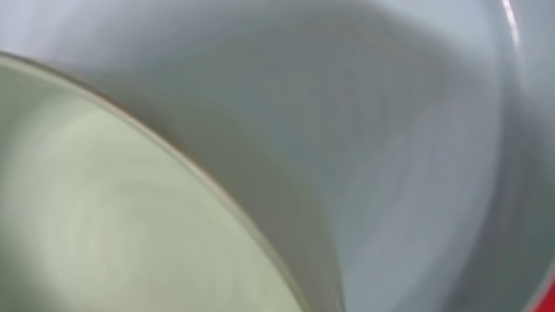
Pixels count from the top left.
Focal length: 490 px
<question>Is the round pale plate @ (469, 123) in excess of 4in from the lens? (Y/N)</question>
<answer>Y</answer>
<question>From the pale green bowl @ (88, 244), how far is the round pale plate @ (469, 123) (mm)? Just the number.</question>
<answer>101</answer>
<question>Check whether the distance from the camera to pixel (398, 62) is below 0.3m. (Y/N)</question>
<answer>Y</answer>
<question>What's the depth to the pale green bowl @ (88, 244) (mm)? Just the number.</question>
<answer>124</answer>
